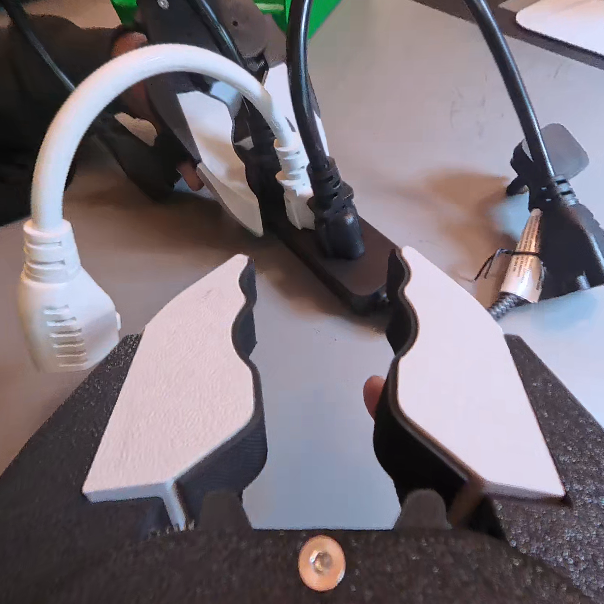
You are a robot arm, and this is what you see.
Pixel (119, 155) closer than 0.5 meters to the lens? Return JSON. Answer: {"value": true}
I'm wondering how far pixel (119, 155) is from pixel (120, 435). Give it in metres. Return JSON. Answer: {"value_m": 0.255}
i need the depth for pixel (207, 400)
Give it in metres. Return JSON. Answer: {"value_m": 0.077}
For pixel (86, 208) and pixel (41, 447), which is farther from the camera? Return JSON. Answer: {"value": "pixel (86, 208)"}
